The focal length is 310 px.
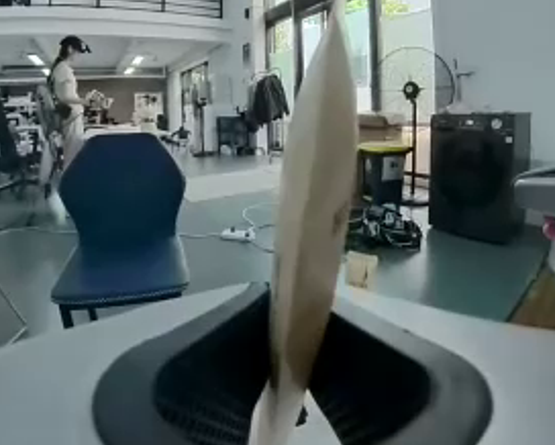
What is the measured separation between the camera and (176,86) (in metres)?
7.089

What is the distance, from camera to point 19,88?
4.460 m

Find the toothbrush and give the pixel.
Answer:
(313, 154)

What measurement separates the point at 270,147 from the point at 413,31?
328.4cm

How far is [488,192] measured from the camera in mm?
1810

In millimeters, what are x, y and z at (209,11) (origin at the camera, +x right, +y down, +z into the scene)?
(-1443, -4248, 5182)

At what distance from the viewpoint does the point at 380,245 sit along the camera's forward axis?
2050 millimetres

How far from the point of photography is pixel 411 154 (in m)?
2.909

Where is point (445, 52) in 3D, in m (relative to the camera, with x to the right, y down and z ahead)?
(1.612, -1.507, 2.350)

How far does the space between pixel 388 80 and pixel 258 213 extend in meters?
2.185

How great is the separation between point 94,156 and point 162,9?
17.940 ft

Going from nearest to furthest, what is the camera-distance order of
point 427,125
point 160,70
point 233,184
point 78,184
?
point 78,184
point 427,125
point 233,184
point 160,70

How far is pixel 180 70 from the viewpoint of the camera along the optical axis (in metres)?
6.926

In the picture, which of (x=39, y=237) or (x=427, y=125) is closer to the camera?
(x=39, y=237)

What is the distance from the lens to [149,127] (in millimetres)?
1942

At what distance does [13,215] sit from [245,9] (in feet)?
16.344

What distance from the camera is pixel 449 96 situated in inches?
97.89

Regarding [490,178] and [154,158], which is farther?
[490,178]
